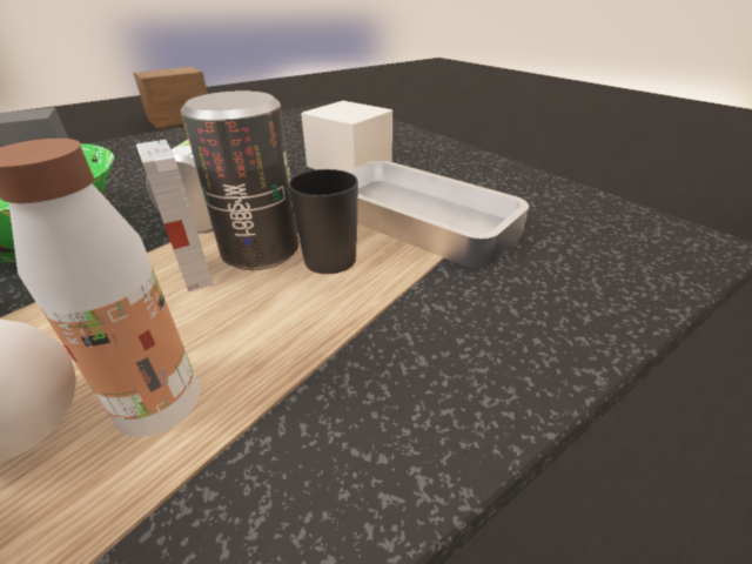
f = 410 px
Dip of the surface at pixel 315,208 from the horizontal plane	88 degrees
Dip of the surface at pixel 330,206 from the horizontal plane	88 degrees
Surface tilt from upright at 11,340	53 degrees
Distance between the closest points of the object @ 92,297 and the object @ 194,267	8 cm
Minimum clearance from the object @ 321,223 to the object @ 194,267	7 cm
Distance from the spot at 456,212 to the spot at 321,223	16 cm
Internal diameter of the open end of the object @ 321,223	5 cm
